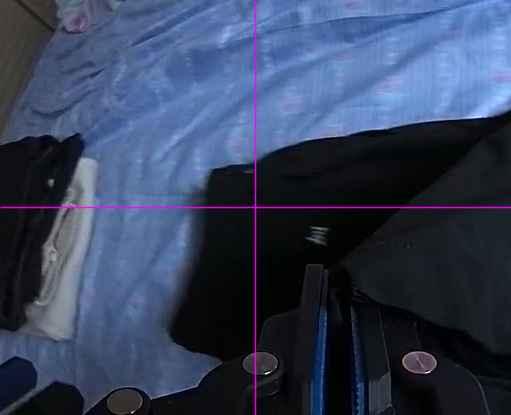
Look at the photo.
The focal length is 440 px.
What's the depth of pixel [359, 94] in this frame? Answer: 39.1 cm
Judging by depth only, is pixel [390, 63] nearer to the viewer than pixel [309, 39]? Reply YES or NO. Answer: YES
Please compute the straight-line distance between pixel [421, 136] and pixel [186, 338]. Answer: 26.6 cm
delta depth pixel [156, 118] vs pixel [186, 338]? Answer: 17.5 cm
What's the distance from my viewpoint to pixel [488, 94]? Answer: 33.3 cm
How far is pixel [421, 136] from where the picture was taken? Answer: 32.9 cm
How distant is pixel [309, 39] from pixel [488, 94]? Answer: 20.5 cm
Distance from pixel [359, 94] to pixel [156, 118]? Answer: 28.2 cm
